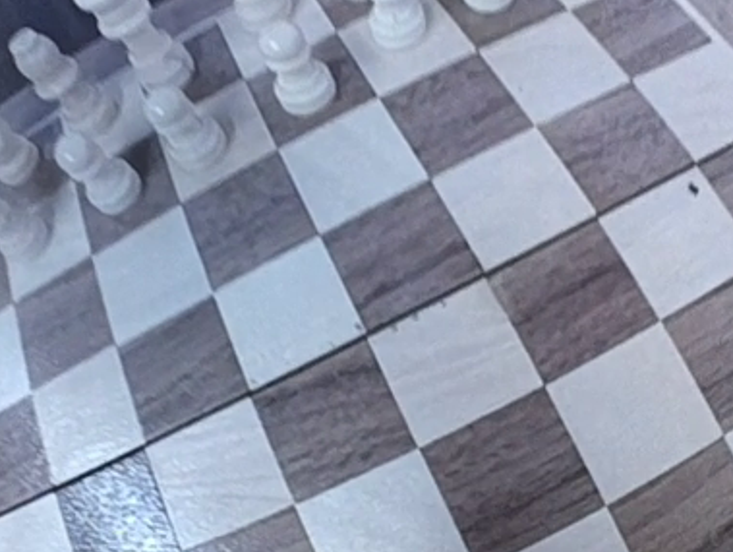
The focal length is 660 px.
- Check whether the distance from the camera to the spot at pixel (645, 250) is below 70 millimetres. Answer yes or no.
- No
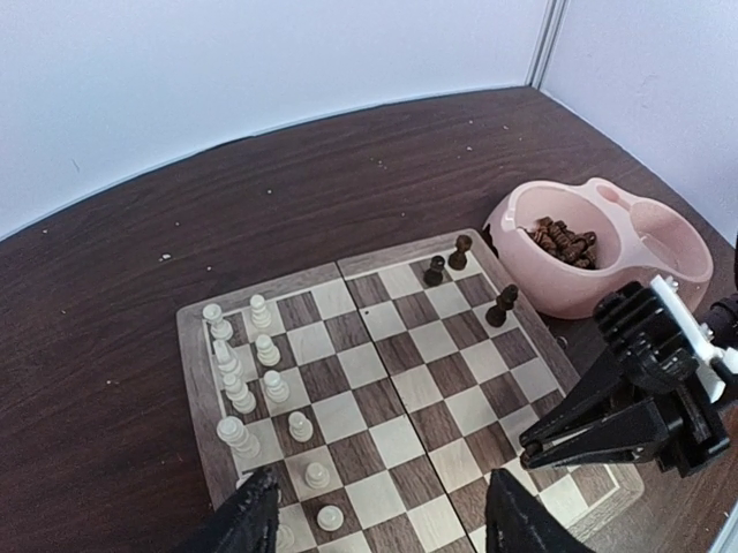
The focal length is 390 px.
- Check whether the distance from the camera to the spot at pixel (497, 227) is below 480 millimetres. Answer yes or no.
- Yes
